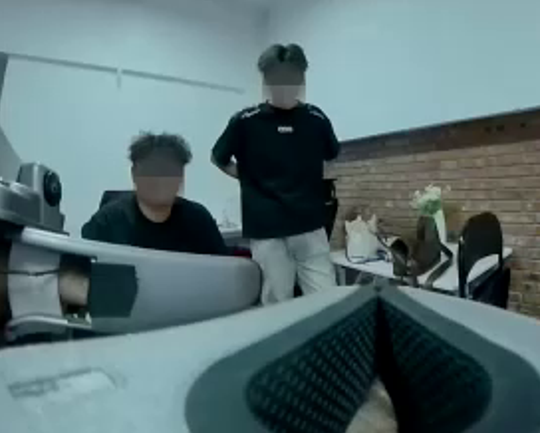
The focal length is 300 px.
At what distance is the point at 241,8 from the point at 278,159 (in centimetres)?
241.1

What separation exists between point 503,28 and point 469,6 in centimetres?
24.5

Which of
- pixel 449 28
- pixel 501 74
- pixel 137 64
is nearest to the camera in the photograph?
pixel 501 74

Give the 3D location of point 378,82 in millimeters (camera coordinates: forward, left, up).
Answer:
(1661, -643, 829)

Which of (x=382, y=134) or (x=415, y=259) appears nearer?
(x=415, y=259)

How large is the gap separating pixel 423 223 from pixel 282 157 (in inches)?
28.22

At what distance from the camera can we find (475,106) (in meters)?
1.11

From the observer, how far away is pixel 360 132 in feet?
6.12

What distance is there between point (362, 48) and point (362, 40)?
60mm

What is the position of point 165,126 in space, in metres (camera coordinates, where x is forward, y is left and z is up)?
(2.742, 0.964, 0.760)

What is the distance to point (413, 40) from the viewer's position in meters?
1.36

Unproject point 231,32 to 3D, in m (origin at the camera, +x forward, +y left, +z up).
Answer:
(2.848, 0.512, 1.833)

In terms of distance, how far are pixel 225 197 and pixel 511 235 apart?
243.4 centimetres

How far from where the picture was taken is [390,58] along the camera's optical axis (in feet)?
5.05

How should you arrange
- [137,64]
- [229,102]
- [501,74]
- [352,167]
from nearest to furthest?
[501,74] < [352,167] < [137,64] < [229,102]

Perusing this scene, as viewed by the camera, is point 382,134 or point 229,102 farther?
point 229,102

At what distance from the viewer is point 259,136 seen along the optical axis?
1426mm

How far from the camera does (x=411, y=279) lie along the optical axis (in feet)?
3.42

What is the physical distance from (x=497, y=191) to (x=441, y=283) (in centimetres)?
65.6

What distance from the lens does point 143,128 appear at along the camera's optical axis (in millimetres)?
2670

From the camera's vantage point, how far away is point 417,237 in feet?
3.74

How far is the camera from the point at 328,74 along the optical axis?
2.11 metres

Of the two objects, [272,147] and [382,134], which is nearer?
[272,147]
